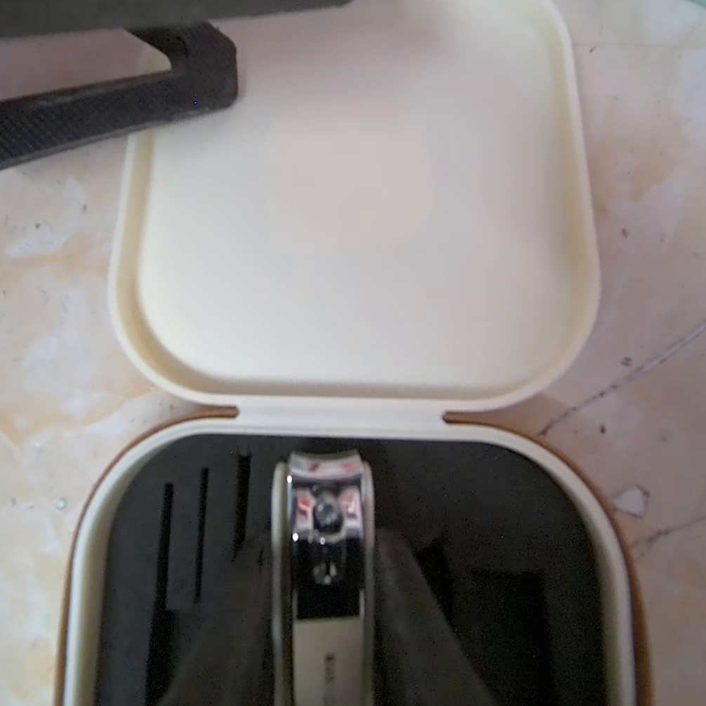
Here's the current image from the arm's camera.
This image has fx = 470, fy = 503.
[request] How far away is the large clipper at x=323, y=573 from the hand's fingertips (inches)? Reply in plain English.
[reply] That's about 0.2 in.
